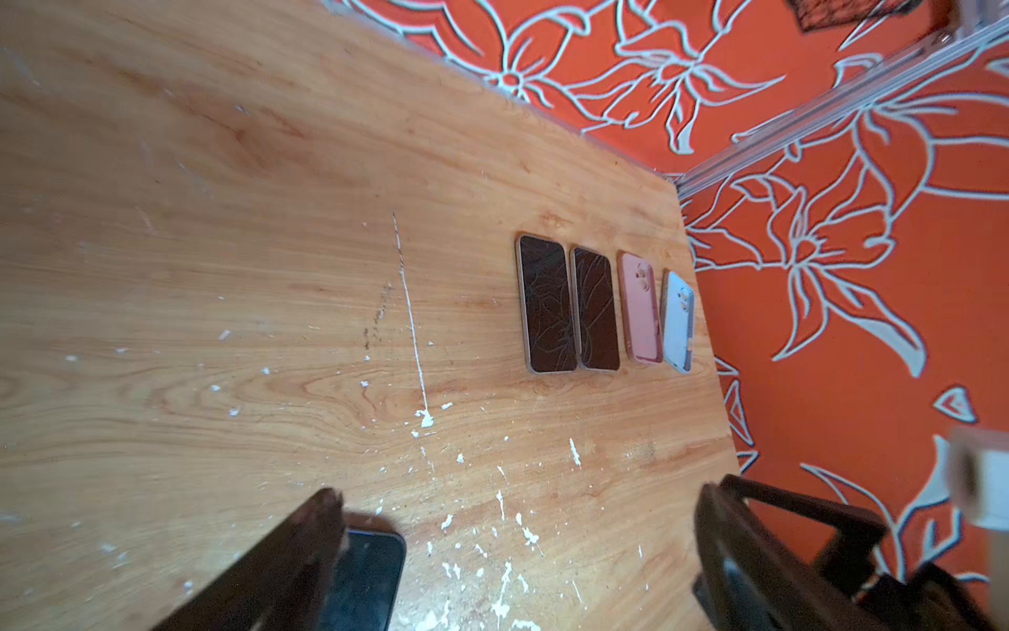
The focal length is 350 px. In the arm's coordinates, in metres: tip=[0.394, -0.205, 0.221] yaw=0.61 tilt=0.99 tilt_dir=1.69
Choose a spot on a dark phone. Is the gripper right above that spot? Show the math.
Dark phone: at (369, 566)
Spot straight below the gripper: (337, 472)
Offset right in the picture ≈ 0.028 m
Offset up in the picture ≈ -0.055 m
Picture right, in the arm's axes = (cos(yaw), sin(yaw)) = (cos(0.61), sin(0.61)) = (0.820, 0.573)
Picture up, in the arm's axes = (-sin(yaw), cos(yaw)) = (-0.573, 0.820)
Move = offset right * picture right + offset up * picture up = 0.028 * (0.820, 0.573) + (-0.055) * (-0.573, 0.820) = (0.054, -0.029) m
Target = tip + move = (0.394, -0.205) + (0.054, -0.029) = (0.448, -0.234) m
Length of the move = sqrt(0.054^2 + (-0.029)^2) = 0.061 m
Lined up (within 0.02 m)? 0.061 >= 0.02, so no
